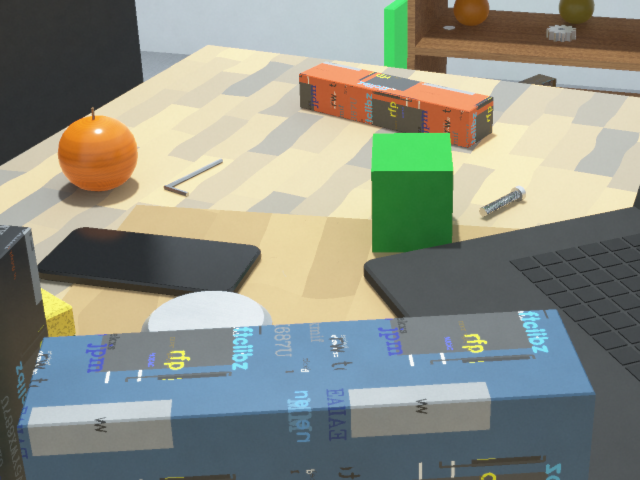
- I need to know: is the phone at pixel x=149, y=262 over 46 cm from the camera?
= yes
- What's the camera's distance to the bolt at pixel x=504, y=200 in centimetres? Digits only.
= 97
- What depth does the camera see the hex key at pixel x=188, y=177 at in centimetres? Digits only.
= 104
